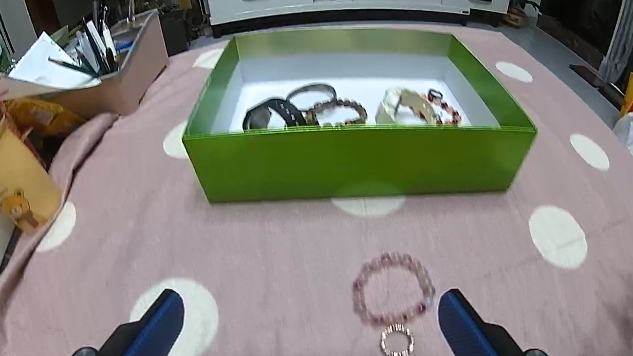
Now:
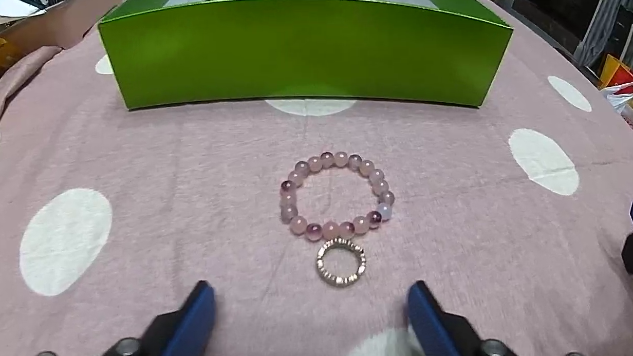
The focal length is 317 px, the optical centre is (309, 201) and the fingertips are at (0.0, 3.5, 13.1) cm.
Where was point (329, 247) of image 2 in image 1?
[389, 332]
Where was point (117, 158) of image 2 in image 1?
[210, 253]
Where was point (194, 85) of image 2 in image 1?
[269, 188]
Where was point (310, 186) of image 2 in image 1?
[373, 283]
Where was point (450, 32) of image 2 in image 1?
[483, 141]
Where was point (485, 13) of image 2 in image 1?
[513, 111]
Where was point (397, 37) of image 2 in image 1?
[441, 151]
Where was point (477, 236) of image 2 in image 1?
[496, 314]
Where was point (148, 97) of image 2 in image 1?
[227, 195]
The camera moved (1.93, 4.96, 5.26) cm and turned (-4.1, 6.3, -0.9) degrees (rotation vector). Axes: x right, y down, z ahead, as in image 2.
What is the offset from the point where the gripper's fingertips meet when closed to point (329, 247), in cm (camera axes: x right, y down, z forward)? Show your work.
Match in image 1: (389, 332)
Lens distortion: too large to triangulate
Estimated depth ~ 14.2 cm
Right of the camera = (x - centre x) * depth / focal length = (329 - 309) * 14.2 / 317 = 0.9 cm
Down from the camera = (y - centre y) * depth / focal length = (247 - 201) * 14.2 / 317 = 2.1 cm
Offset = (right, down, depth) - fingertips = (0.9, 2.1, 14.2) - (0.0, 3.5, 13.1) = (0.9, -1.4, 1.1) cm
Between the fingers? maybe
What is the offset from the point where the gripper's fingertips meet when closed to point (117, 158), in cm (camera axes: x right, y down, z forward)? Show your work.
Match in image 1: (210, 253)
Lens distortion: too large to triangulate
Estimated depth ~ 17.0 cm
Right of the camera ~ -12.0 cm
Down from the camera ~ -2.7 cm
Offset = (right, down, depth) - fingertips = (-12.0, -2.7, 17.0) - (0.0, 3.5, 13.1) = (-12.0, -6.2, 3.9) cm
Between the fingers? no
